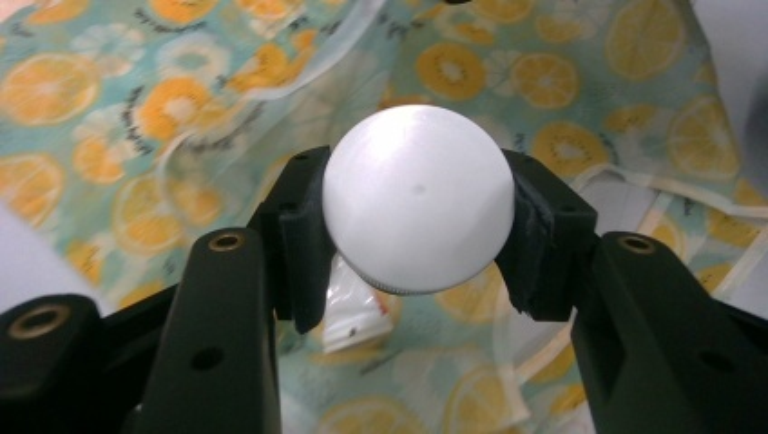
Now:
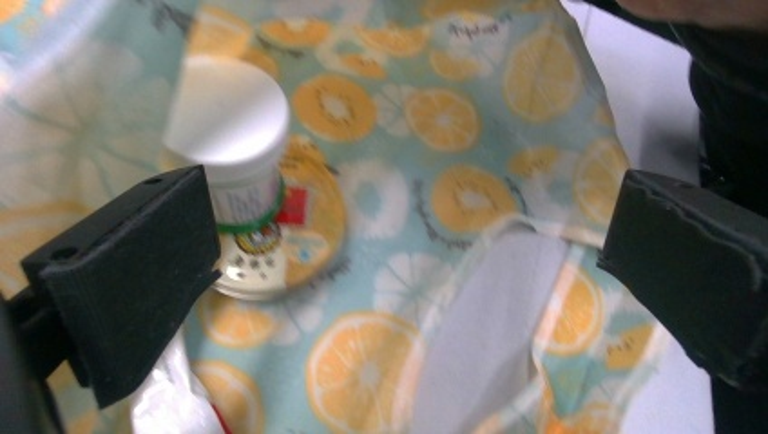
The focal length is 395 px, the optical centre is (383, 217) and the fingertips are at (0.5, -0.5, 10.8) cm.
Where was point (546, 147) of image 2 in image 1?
[642, 104]
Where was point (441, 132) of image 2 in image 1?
[542, 93]
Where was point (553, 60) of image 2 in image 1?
[657, 21]
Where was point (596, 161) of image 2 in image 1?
[693, 118]
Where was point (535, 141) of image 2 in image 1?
[632, 99]
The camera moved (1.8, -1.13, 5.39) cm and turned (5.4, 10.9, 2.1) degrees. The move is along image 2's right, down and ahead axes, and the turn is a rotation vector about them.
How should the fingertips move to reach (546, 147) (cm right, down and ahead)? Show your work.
Match in image 1: (642, 104)
Lens distortion: small
With the camera's turn undone = (642, 104) rotated by (-5.4, -10.9, -2.1) degrees = (538, 145)
Parallax in x = 538 − 546 = -8 px, too small to triangulate
Estimated depth ≈ 22.6 cm
Right of the camera = (x − centre x) × depth ÷ focal length = (546 − 383) × 22.6 ÷ 395 = 9.3 cm
Down from the camera = (y − centre y) × depth ÷ focal length = (147 − 217) × 22.6 ÷ 395 = -4.0 cm
Offset = (right, down, depth) − fingertips = (9.3, -4.0, 22.6) − (0.5, -0.5, 10.8) = (8.8, -3.5, 11.8) cm
Between the fingers? no
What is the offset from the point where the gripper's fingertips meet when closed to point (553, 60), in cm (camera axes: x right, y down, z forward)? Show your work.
Match in image 1: (657, 21)
Lens distortion: small, but the parallax is too slight for a reliable depth
Estimated depth ≈ 21.6 cm
Right of the camera ≈ 9.4 cm
Down from the camera ≈ -8.7 cm
Offset = (right, down, depth) − fingertips = (9.4, -8.7, 21.6) − (0.5, -0.5, 10.8) = (8.9, -8.2, 10.8) cm
Between the fingers? no
